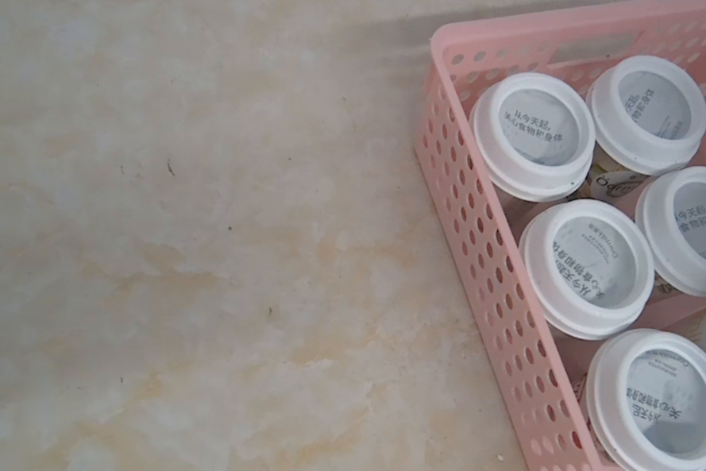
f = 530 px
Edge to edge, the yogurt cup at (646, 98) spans 0.064m.
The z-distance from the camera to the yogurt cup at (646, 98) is 0.317m.
